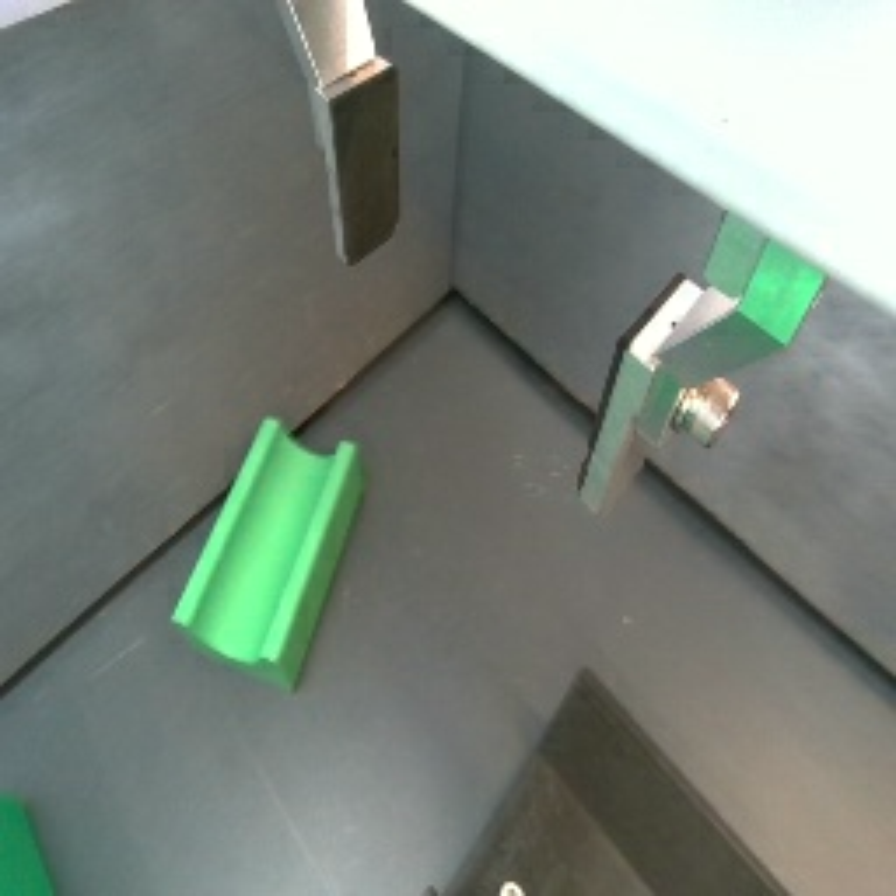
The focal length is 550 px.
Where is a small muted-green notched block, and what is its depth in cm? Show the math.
Position in the image: (271, 547)
Opposite edges: (214, 528), (333, 570)
Size in the image = sqrt((333 - 214)**2 + (570 - 528)**2) = 126 px
Actual size ~ 6.5 cm
Depth = focal length * actual size / size in the image = 550 * 6.5 / 126 = 28.4 cm
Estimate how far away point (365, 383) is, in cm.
38.1
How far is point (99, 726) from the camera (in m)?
0.278
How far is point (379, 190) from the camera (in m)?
0.161
